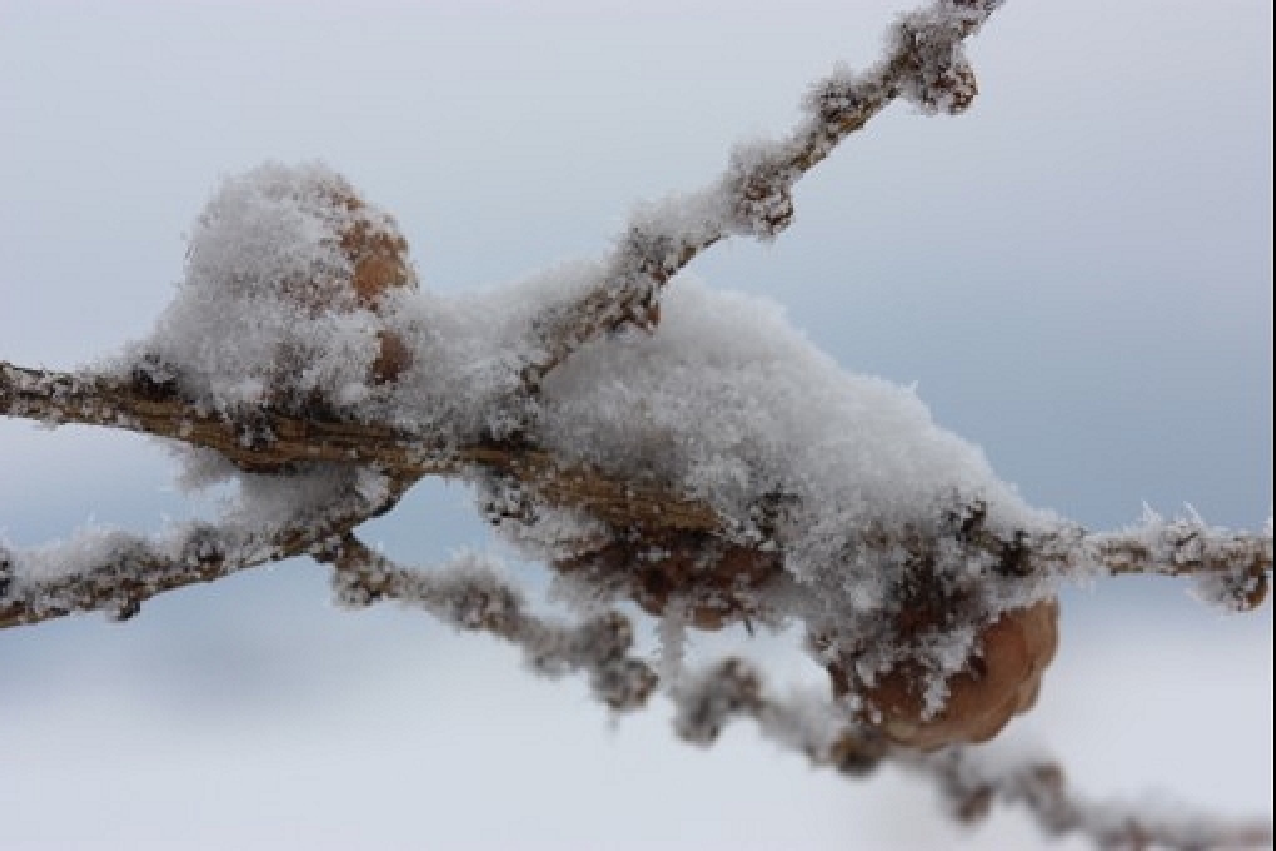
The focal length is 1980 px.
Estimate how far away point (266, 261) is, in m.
0.179
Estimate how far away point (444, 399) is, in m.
0.178
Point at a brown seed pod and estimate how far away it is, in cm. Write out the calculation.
Pixel: (972, 687)
Edge pixels: (881, 732), (1057, 636)
Apparent span = √((1057 − 881)² + (732 − 636)²) = 200 px
True span ≈ 1.9 cm
Distance from the camera = focal length × true span ÷ apparent span = 1980 × 1.9 ÷ 200 = 18.8 cm
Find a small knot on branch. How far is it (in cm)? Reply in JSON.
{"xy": [761, 191], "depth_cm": 16.8}
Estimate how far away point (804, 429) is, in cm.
18.5
